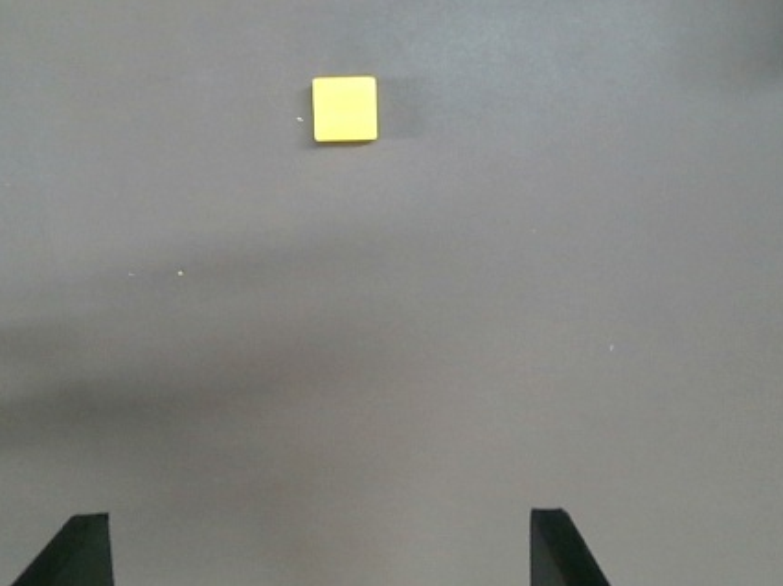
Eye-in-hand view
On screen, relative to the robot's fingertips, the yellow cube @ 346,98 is higher.
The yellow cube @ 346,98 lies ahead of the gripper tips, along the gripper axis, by 418 millimeters.
